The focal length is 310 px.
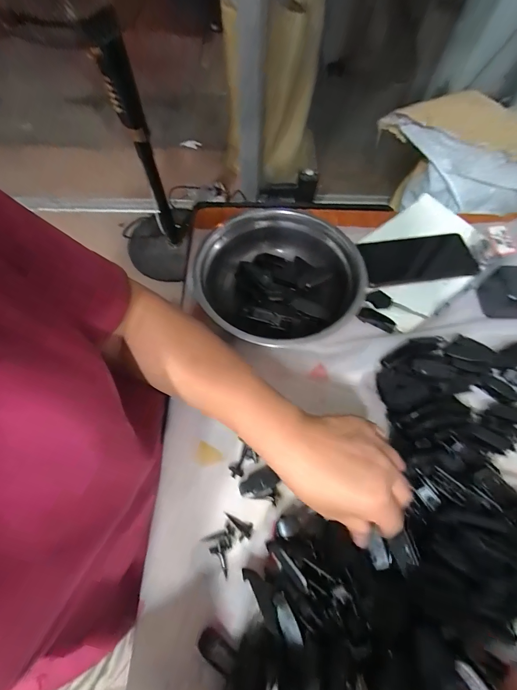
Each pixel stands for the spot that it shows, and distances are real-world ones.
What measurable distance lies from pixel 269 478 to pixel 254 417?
114 mm

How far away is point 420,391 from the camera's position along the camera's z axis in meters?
0.343

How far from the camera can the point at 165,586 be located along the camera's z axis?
279 millimetres

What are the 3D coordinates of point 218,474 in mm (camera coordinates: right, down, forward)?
(-41, 133, 322)

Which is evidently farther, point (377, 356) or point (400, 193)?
point (400, 193)

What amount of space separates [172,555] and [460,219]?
1.905 feet

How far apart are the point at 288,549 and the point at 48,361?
9.75 inches

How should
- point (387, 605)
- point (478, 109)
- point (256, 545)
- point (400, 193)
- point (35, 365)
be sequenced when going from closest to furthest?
point (35, 365), point (387, 605), point (256, 545), point (478, 109), point (400, 193)

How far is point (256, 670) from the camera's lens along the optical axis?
0.827ft

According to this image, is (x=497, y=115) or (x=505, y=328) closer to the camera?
(x=505, y=328)

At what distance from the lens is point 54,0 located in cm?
59.6

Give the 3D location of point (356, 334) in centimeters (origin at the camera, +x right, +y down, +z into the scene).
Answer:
(12.6, -1.4, 40.1)

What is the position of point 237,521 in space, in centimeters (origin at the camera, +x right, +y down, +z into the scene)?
(-2.1, 17.5, 31.0)

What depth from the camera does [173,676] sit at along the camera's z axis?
0.251m

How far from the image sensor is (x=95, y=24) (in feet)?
1.969

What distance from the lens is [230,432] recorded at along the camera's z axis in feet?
1.090

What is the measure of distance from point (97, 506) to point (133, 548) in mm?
115

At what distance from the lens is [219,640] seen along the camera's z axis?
26.5 centimetres

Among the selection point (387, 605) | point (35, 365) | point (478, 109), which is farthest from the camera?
point (478, 109)

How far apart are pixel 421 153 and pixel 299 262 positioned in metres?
0.816

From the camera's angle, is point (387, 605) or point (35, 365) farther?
point (387, 605)

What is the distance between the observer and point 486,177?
860 mm

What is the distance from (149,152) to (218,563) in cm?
96.1
